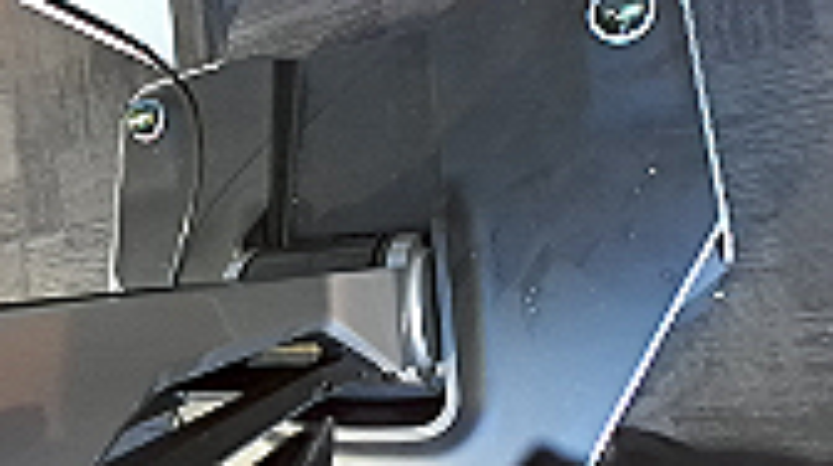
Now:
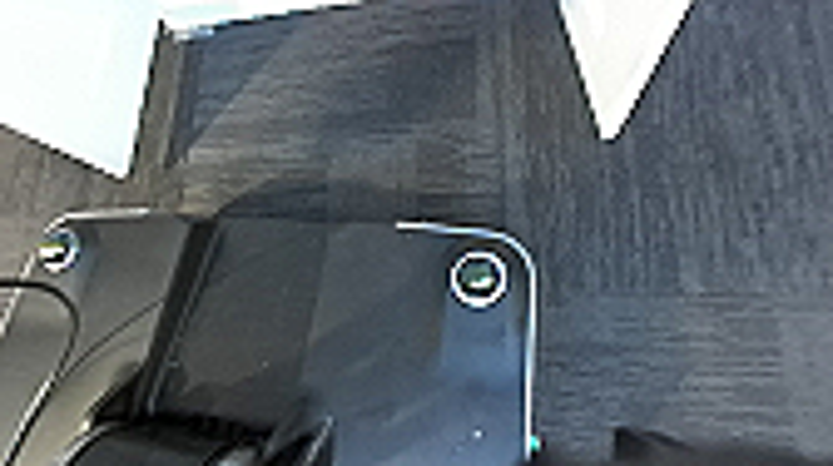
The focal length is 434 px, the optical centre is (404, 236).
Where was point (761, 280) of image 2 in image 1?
out of view
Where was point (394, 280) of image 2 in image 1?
[517, 45]
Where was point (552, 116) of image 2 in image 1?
out of view
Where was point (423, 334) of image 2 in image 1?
[567, 90]
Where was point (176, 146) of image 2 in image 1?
[213, 34]
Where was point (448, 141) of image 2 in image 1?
out of view
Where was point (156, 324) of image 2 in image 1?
[268, 165]
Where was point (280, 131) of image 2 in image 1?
out of view
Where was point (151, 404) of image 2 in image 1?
[285, 237]
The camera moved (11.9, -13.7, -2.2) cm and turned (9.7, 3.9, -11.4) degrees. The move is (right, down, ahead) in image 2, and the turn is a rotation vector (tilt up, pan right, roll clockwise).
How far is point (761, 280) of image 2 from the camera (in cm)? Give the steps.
Same point in image 1: out of view, so can't triangulate
Depth ≈ 63.9 cm
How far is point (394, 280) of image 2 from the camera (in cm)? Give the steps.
Same point in image 1: (517, 45)
Lens distortion: small
Corrected for the turn = (517, 45) rotated by (-9.7, -3.9, 11.4) degrees = (507, 150)
Shift in y = 150 - 280 = -130 px
Pixels from centre = 150 - 236 = -86 px
Depth = (focal length · move down - pixels from centre · move ahead) / shift = (434 · (-13.7) - (-86) · (-2.2)) / (-130) = (-5945.8 - 189.2) / (-130) = -6135 / (-130) = 47.2 cm
